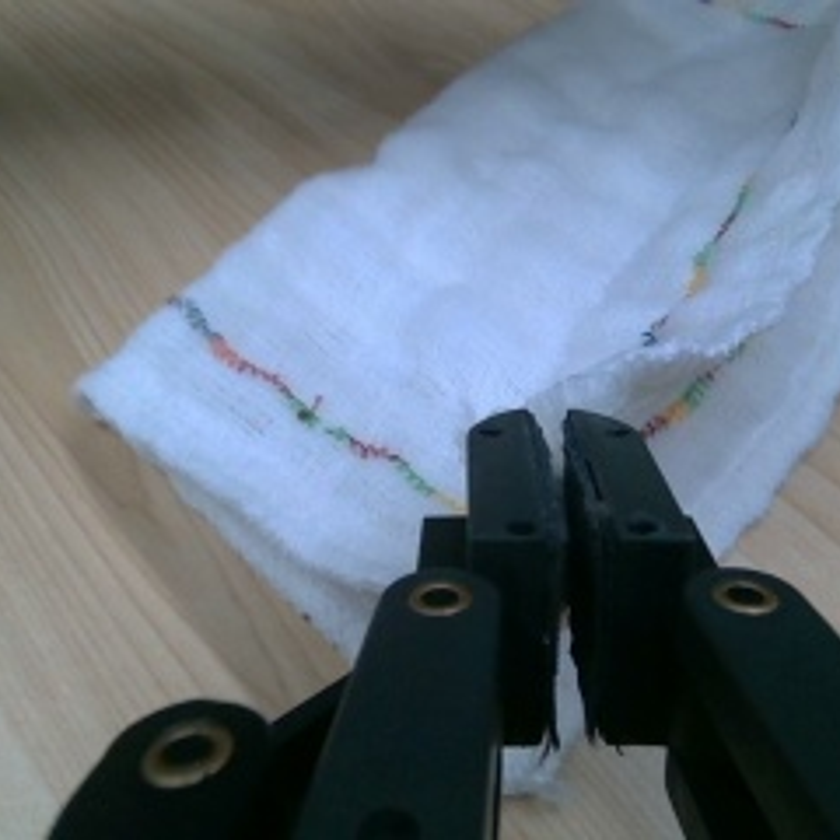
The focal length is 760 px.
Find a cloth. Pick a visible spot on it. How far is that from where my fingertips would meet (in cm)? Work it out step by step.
Where the fingertips would meet: pixel (545, 464), depth: about 11.2 cm
Cloth: pixel (603, 246), depth: about 19.7 cm
Ahead = object depth - fingertip depth = 19.7 - 11.2 = 8.5 cm
Right of the fingertips: about 2.2 cm
Down from the fingertips: about -5.1 cm
Total distance = sqrt(ahead^2 + right^2 + down^2) = sqrt(8.5^2 + 2.2^2 + (-5.1)^2) = 10.2 cm
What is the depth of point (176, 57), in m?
0.245
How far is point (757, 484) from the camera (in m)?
0.177
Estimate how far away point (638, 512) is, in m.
0.081
